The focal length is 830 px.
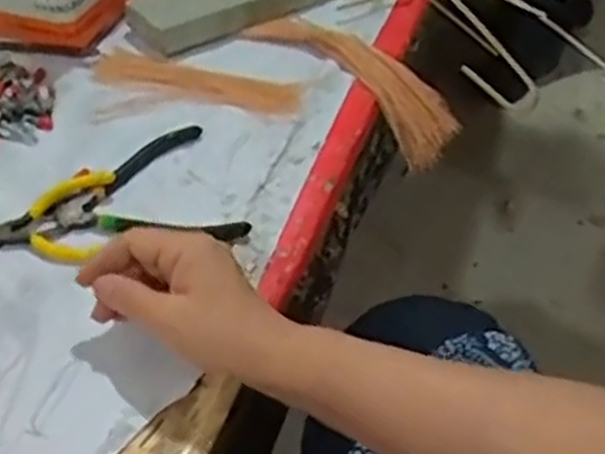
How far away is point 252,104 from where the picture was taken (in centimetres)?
67.6

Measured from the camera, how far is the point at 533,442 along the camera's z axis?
0.415m

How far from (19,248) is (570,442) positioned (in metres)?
0.366

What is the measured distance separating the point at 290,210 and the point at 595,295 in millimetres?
1012

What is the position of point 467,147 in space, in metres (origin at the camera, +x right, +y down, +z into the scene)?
(0.306, -0.147, 1.553)

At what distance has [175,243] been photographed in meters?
0.459

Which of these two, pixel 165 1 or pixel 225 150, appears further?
pixel 165 1

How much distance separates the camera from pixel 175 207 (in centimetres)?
59.6

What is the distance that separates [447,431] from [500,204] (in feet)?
4.112

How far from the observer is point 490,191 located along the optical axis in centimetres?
162.3

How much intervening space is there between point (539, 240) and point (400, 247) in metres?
0.298

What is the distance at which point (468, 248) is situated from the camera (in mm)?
1590

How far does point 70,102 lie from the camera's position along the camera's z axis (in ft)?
2.219

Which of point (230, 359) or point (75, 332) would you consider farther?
point (75, 332)

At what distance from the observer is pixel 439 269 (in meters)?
1.569

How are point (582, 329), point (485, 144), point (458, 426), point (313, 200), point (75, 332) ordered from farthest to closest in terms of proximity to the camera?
point (485, 144) > point (582, 329) > point (313, 200) > point (75, 332) > point (458, 426)

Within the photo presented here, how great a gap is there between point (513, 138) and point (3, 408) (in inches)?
52.41

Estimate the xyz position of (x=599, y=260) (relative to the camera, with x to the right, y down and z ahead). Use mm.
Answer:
(538, 61, 1518)

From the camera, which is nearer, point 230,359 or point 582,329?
point 230,359

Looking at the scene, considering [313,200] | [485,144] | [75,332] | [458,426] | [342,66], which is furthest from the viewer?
[485,144]

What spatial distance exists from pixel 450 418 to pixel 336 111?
31.5 cm

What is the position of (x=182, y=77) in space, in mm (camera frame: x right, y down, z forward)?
(-101, -125, 693)

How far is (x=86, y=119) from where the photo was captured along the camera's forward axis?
66.2cm
